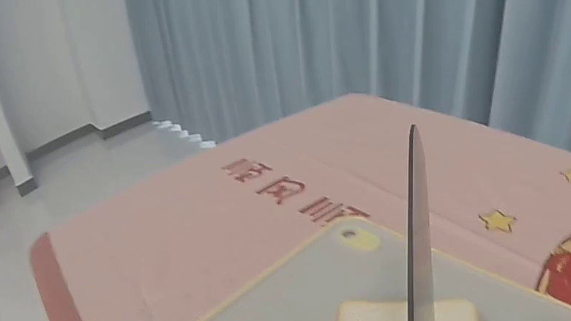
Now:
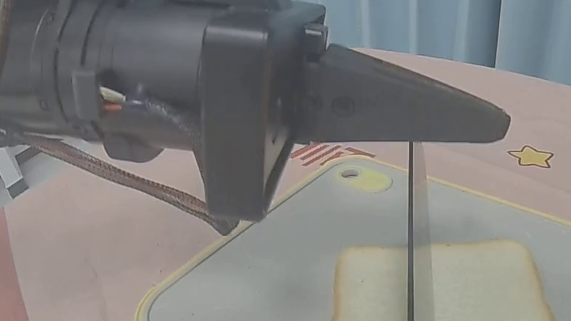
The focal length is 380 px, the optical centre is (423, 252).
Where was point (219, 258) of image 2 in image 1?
[249, 298]
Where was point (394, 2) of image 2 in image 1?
[400, 39]
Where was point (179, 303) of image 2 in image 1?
out of view
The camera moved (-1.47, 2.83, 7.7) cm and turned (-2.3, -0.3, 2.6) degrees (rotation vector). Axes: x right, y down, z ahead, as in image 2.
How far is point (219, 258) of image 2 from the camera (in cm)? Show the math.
In image 1: (249, 298)
Lens distortion: too large to triangulate
Depth by eye ~ 21.0 cm
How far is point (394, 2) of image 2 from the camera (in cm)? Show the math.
In image 1: (400, 39)
Lens distortion: too large to triangulate
Depth by eye ~ 101.1 cm
